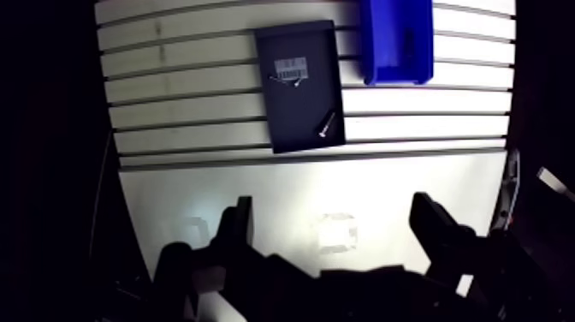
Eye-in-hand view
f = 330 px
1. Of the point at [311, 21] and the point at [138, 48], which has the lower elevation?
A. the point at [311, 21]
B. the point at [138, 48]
B.
